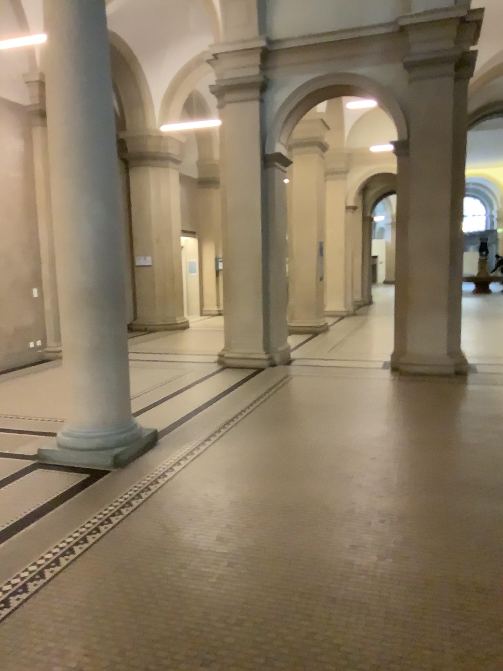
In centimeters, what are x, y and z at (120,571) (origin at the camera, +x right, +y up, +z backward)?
(-66, -124, -281)

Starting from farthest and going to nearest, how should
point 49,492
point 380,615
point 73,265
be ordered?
point 73,265 > point 49,492 > point 380,615

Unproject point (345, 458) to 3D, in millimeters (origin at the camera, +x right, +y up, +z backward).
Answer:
(748, -1024, -4316)

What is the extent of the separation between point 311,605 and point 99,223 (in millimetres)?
3126

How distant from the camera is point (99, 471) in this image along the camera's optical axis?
4.18 metres

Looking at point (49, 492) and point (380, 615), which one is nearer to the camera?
point (380, 615)

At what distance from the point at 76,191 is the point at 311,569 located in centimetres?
320

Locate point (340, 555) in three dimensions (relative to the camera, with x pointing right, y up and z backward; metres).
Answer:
(0.48, -1.21, -2.92)

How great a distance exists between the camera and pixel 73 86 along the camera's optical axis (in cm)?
422

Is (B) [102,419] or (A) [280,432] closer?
(B) [102,419]

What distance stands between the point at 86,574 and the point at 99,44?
369 cm

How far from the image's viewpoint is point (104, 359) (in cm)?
444

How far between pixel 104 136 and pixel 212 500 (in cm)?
285

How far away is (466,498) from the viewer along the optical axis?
3.57 meters

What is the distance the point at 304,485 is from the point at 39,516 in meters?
1.74

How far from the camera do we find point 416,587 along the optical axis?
263 cm

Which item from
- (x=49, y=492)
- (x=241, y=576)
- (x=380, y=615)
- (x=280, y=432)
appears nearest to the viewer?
(x=380, y=615)

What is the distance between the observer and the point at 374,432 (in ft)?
16.1

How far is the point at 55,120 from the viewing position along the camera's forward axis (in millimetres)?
4312

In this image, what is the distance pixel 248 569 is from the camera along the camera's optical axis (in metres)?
2.81

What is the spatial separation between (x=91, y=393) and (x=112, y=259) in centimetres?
110

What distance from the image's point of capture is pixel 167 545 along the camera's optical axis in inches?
120

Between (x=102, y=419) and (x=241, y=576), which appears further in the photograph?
(x=102, y=419)
